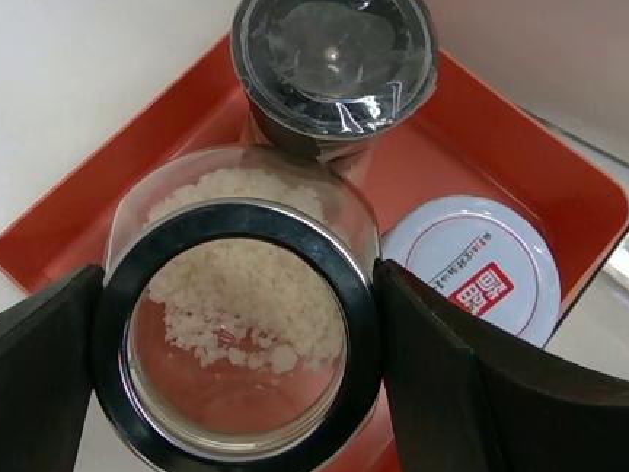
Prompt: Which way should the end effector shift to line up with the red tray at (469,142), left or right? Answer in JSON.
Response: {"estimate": "right"}

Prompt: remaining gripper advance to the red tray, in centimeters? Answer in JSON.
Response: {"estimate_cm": 12.7}

